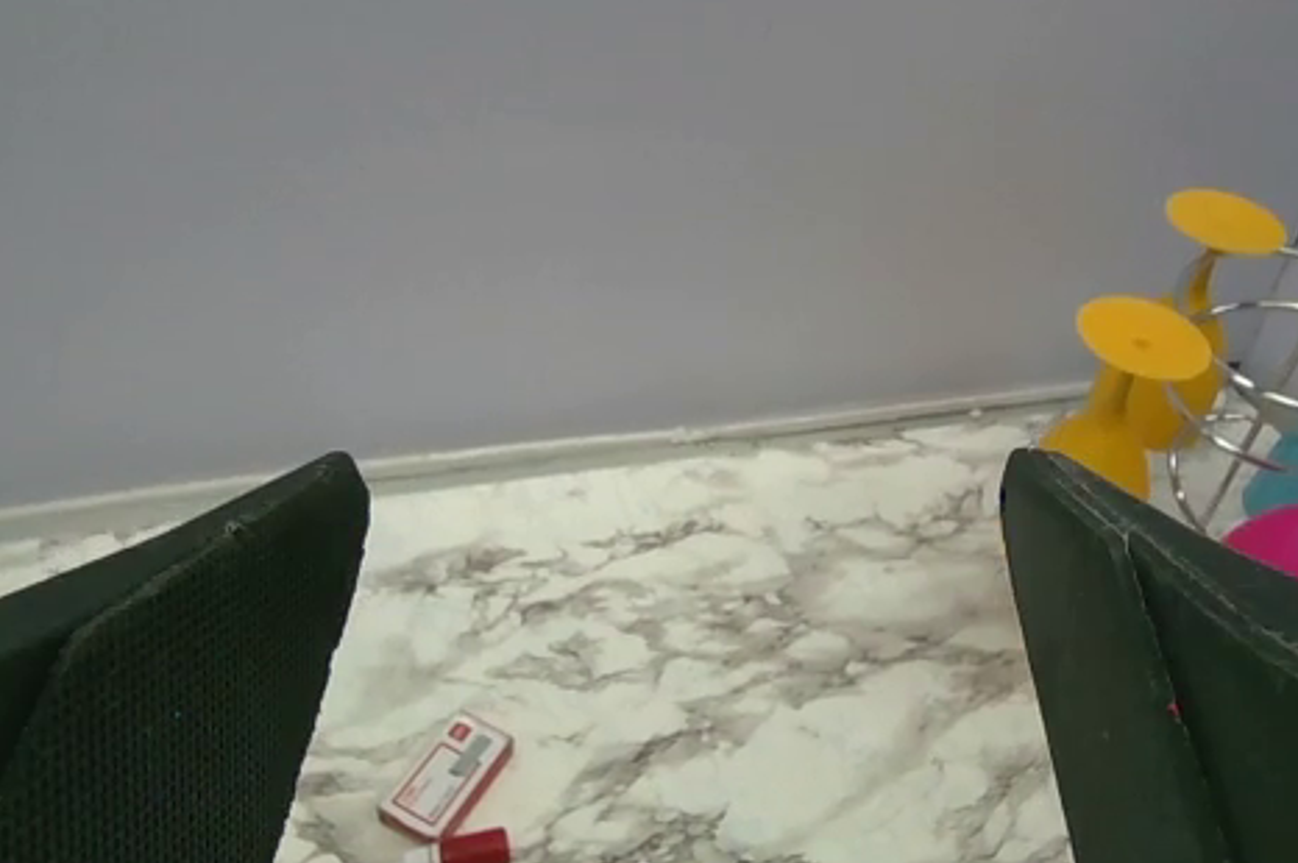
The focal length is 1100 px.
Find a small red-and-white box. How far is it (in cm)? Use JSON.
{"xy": [444, 783], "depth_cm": 57.9}
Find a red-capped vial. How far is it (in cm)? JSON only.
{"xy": [483, 853], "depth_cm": 55.0}
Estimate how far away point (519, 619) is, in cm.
69.3
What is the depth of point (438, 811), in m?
0.566
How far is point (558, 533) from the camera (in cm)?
75.6
